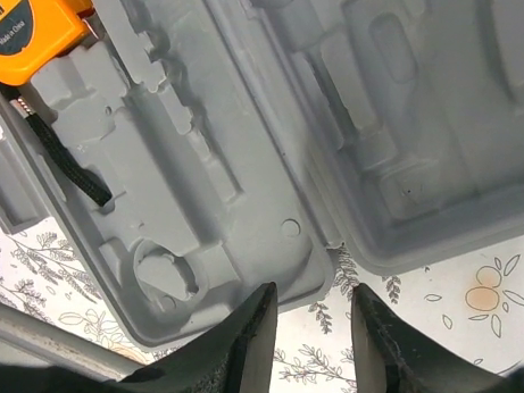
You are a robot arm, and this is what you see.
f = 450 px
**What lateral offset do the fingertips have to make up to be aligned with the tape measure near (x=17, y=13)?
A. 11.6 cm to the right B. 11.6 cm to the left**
B

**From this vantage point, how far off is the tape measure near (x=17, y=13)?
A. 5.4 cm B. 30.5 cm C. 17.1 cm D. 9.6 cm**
C

